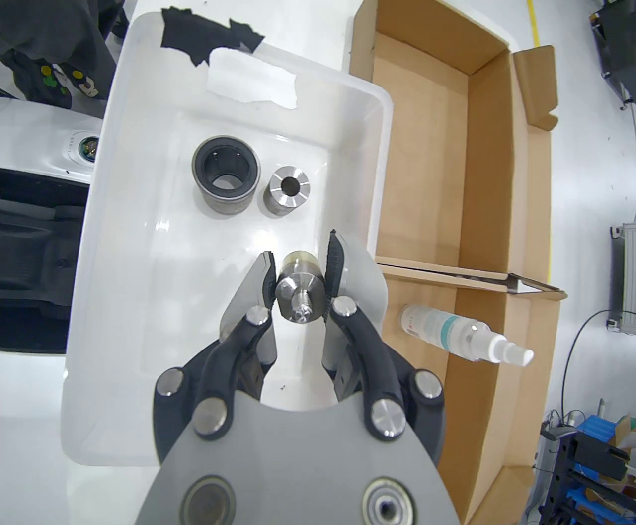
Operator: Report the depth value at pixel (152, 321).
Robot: 229mm
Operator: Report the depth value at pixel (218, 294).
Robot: 248mm
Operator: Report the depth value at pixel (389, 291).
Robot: 304mm
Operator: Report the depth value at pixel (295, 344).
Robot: 273mm
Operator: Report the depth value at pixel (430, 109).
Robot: 326mm
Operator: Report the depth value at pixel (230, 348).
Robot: 76mm
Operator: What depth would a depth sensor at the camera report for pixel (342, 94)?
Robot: 196mm
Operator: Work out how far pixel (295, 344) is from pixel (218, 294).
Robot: 103mm
